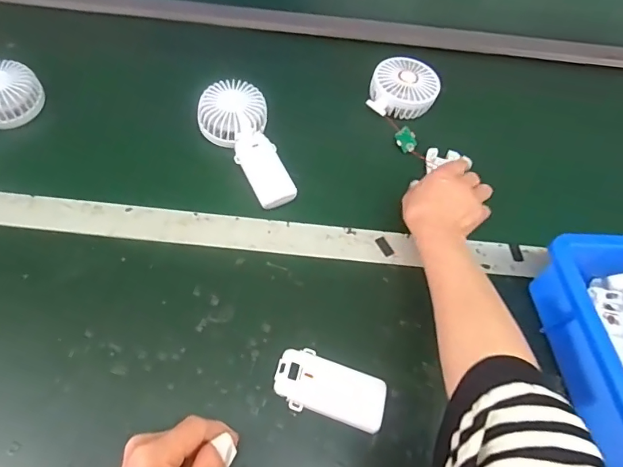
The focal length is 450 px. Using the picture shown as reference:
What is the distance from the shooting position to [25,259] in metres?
0.42

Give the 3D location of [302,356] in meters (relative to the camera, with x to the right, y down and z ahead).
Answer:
(-0.012, 0.108, 0.417)

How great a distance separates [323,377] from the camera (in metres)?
0.41

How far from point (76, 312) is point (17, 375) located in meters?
0.07

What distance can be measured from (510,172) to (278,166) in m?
0.51

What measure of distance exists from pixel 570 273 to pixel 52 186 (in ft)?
2.38

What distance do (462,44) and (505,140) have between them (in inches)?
7.48

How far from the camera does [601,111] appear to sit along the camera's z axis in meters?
0.79

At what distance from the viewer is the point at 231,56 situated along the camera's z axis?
76.3 centimetres

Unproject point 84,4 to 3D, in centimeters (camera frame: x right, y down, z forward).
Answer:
(-36.3, -36.6, 65.2)

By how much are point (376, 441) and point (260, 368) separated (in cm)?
11.1

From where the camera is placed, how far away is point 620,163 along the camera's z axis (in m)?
0.78

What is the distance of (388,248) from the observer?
0.50 m

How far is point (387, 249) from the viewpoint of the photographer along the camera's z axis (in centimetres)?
50.3

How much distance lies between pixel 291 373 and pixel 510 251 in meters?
0.28

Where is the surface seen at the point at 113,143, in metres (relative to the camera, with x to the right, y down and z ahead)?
(-0.348, -0.157, 0.745)

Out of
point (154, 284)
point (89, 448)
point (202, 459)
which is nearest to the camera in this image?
point (202, 459)

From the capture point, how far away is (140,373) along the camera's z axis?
1.293ft

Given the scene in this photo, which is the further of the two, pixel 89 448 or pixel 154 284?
pixel 154 284

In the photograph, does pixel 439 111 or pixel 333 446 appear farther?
pixel 439 111

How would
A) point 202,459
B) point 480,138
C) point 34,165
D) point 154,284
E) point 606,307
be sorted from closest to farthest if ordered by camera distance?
point 202,459
point 154,284
point 606,307
point 34,165
point 480,138

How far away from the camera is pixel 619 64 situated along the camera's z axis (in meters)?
0.78

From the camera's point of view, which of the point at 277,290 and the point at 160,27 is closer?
the point at 277,290
